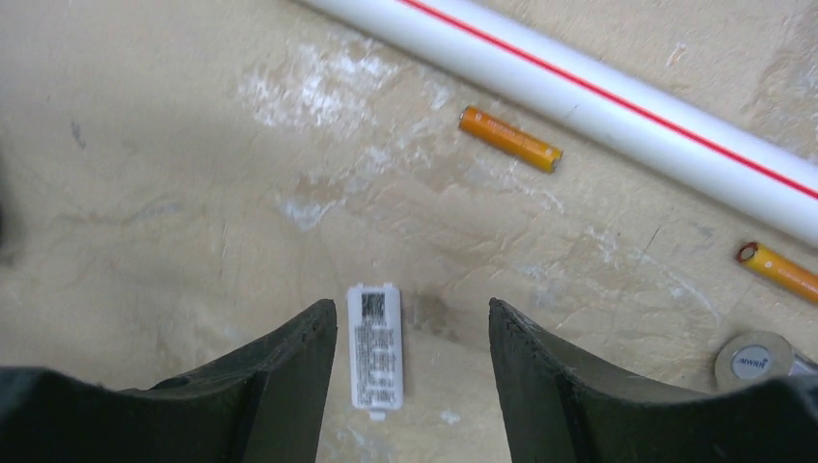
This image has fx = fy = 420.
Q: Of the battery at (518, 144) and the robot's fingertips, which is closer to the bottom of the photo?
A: The robot's fingertips
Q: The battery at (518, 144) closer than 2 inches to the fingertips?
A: No
